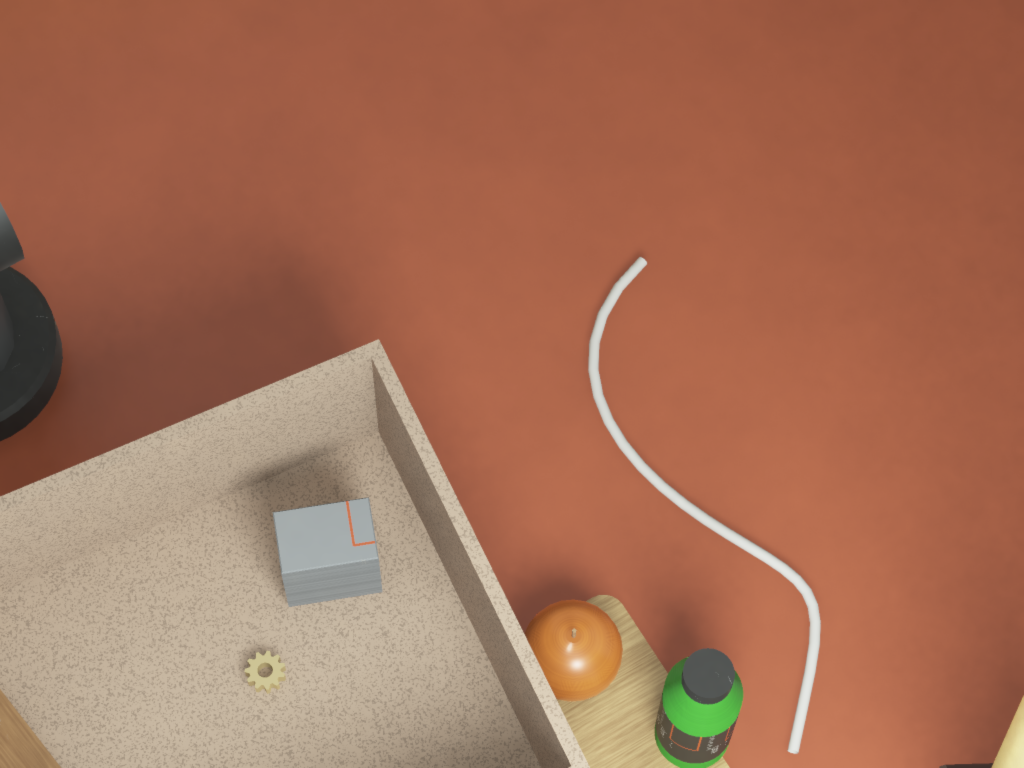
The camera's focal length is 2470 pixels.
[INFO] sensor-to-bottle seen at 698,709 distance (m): 1.4
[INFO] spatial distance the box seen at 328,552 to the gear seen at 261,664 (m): 0.1
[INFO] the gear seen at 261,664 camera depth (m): 1.5
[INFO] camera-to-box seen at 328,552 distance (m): 1.5
